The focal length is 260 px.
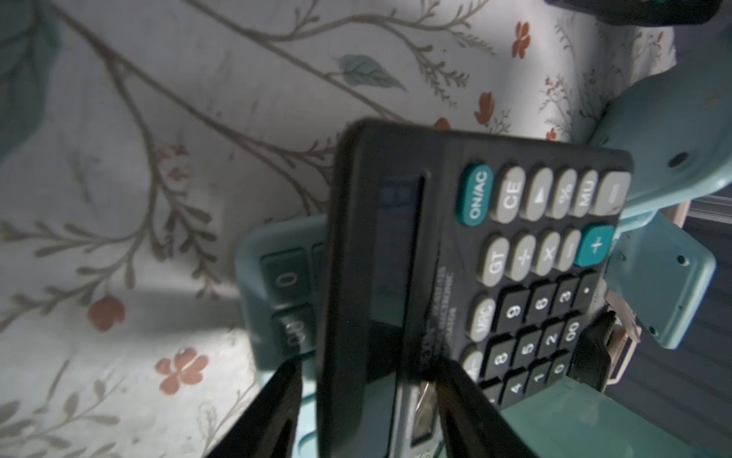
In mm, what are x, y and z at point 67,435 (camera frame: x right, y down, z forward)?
(-92, 60, 80)

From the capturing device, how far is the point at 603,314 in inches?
16.30

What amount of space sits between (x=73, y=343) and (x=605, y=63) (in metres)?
0.324

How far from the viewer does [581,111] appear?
194 mm

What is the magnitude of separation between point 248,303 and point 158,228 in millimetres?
34

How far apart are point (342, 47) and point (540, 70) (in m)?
0.132

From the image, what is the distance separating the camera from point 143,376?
86mm

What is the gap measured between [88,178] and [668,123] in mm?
263

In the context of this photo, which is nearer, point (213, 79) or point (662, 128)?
point (213, 79)

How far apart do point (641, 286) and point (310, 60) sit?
418 millimetres

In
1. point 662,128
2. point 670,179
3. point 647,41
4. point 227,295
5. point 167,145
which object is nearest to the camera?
point 167,145

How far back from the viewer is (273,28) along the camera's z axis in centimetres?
7.8

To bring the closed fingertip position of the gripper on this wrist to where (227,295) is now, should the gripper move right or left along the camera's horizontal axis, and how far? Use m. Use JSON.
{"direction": "left", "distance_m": 0.050}

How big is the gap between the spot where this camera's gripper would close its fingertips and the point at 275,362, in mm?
33

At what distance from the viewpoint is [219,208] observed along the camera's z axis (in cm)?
8.4

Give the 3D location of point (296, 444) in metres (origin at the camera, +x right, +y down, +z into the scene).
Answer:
(-0.029, 0.083, 0.106)

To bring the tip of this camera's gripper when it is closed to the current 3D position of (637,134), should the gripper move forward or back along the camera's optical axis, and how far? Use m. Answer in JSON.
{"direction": "forward", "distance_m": 0.069}

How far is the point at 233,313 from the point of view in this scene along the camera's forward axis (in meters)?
0.096

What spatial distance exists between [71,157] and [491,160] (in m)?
0.110

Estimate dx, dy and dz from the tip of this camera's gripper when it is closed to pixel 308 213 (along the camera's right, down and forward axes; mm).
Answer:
(-22, -56, 6)

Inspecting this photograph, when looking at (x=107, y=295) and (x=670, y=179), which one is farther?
(x=670, y=179)

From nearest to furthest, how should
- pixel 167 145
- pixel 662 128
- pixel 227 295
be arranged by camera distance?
pixel 167 145 → pixel 227 295 → pixel 662 128

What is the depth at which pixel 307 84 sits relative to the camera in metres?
0.088

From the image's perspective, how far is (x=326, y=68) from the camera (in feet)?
0.293

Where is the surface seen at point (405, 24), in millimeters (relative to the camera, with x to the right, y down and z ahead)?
(16, -74, 100)

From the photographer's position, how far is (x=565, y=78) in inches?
6.70

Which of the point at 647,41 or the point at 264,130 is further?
the point at 647,41
